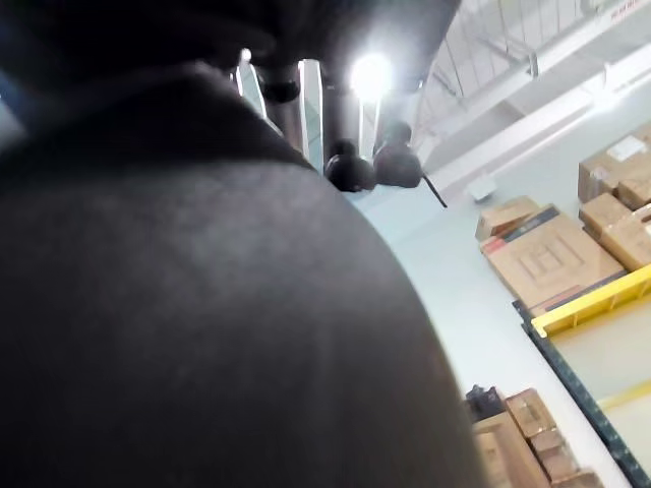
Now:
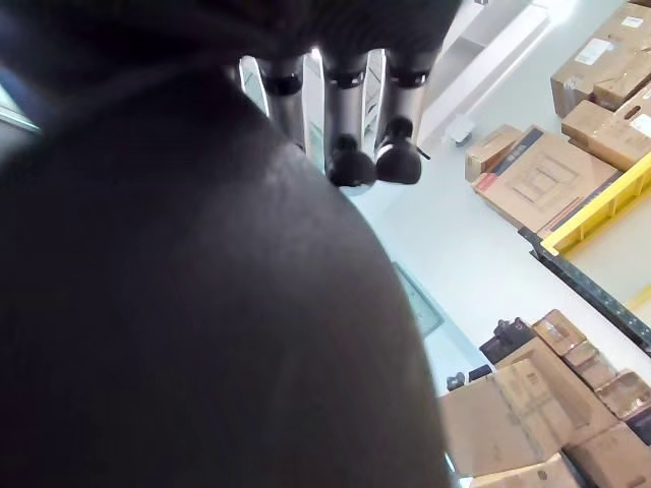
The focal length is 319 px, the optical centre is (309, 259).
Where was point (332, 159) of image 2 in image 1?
on the gripper
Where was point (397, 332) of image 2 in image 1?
on the gripper
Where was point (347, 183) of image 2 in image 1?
on the gripper
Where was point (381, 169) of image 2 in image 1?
on the gripper
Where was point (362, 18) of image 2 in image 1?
on the gripper
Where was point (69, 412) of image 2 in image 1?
on the gripper
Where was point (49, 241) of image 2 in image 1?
out of view
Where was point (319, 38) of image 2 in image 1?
on the gripper
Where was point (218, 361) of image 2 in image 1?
on the gripper
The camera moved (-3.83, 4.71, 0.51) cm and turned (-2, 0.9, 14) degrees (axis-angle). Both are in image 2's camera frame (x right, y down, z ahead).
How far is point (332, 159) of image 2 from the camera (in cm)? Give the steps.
In image 1: it moves with the camera, so can't triangulate
Depth by eye ≈ 11.4 cm
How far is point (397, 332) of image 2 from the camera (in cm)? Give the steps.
In image 1: it moves with the camera, so can't triangulate
Depth by eye ≈ 5.5 cm
